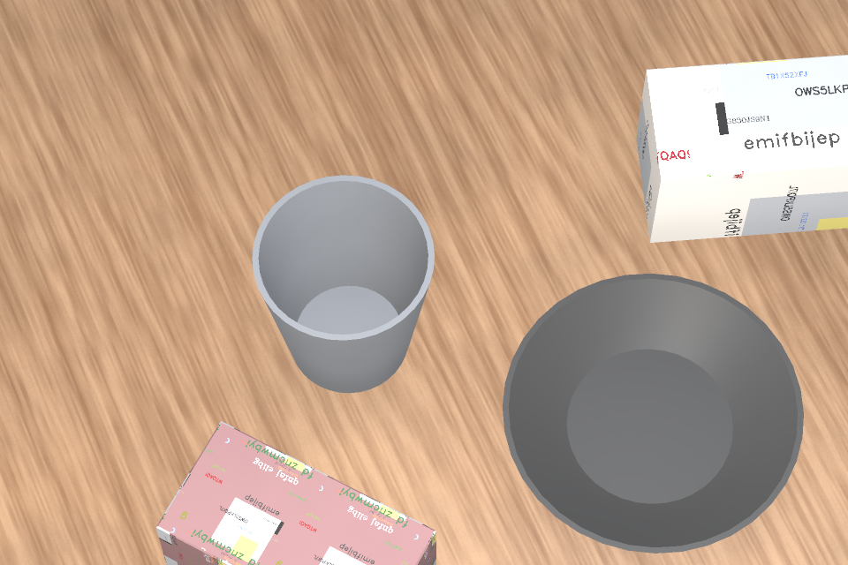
### Could you estimate how far the cup at 344,278 is from the camera?
approximately 1.34 m

### Could you estimate how far the spot at pixel 573,177 is from the camera?
approximately 1.38 m

### Could you estimate how far the spot at pixel 777,382 is from the camera?
approximately 1.31 m

### Could you estimate how far the plate at 653,413 is from the camera?
approximately 1.32 m

### Could you estimate how far the spot at pixel 650,546 is from the camera?
approximately 1.27 m

